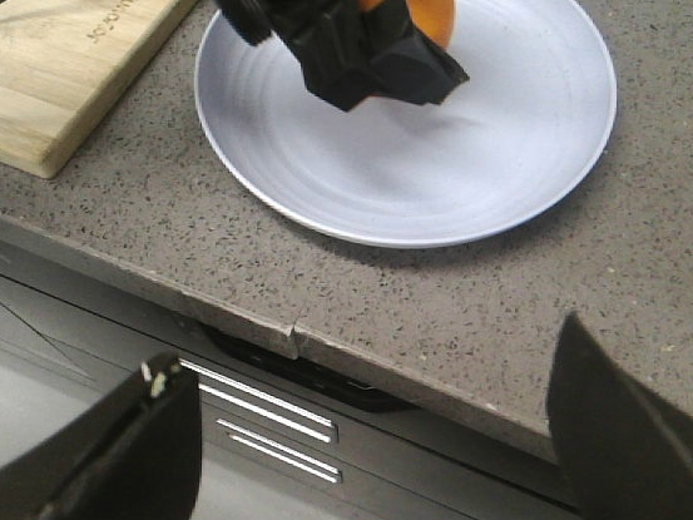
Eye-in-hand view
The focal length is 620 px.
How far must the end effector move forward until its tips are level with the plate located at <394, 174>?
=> approx. 22.4 centimetres
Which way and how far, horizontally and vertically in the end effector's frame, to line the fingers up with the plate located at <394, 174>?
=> right: 1.5 centimetres, then down: 2.1 centimetres
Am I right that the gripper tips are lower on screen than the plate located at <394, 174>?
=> yes
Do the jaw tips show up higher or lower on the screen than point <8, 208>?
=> lower
